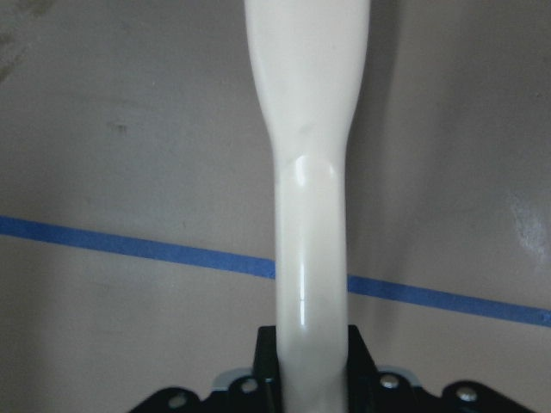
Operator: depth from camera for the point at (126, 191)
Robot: 21.8 cm.
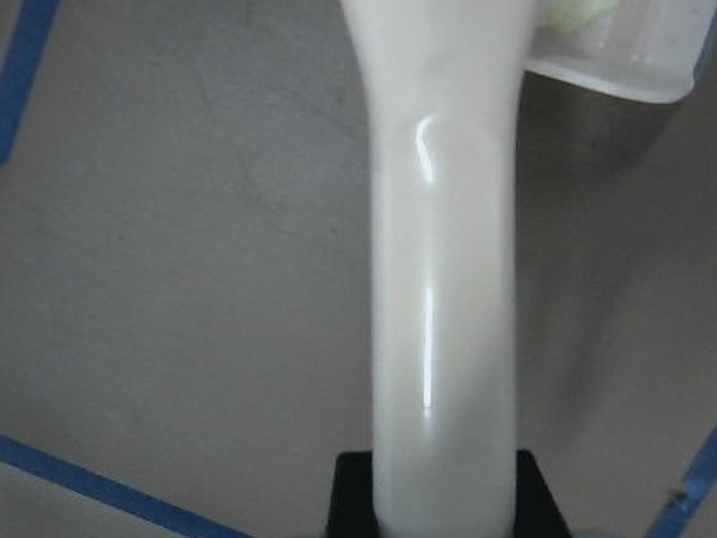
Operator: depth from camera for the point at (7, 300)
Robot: 25.1 cm.
